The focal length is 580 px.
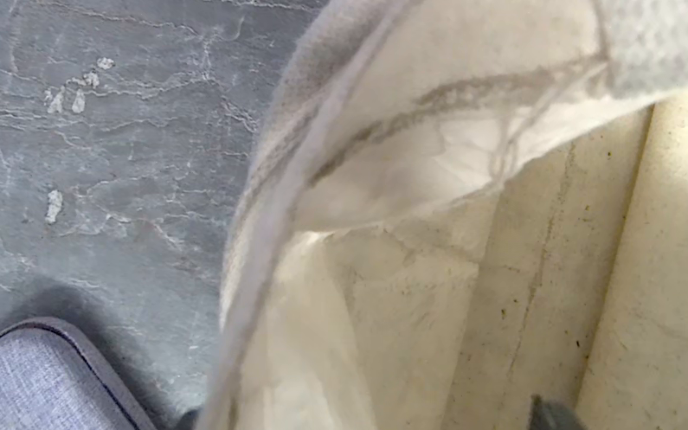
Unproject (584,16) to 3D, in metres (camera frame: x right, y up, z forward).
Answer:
(0.030, 0.023, 0.069)

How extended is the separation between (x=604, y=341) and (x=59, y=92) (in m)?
0.30

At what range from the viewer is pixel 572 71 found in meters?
0.07

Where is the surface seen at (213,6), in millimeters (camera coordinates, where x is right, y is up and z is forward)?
(-66, 100, 289)

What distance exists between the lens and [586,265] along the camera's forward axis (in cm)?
32.5

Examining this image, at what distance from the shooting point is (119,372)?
301 mm

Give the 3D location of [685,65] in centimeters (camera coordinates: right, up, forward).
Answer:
(4.2, 1.7, 6.8)

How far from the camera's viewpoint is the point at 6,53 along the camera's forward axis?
277mm

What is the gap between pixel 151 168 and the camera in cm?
29.3

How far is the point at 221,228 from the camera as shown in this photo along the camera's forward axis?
301 millimetres

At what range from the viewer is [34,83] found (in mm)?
281

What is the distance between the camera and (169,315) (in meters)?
0.30

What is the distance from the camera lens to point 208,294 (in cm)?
30.3

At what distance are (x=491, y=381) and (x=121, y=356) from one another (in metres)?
0.19
